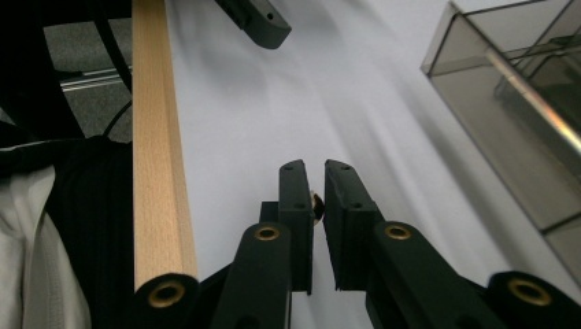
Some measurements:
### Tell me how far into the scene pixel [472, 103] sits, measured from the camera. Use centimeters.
Approximately 10.7 centimeters.

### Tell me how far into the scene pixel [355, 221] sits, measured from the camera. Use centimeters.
Approximately 7.2 centimeters.

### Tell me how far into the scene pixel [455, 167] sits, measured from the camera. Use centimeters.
Approximately 14.2 centimeters.

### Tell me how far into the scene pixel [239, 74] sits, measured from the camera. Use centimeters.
Approximately 17.5 centimeters.

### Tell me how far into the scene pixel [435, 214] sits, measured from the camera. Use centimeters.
Approximately 12.9 centimeters.

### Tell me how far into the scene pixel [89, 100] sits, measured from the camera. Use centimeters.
Approximately 105.1 centimeters.

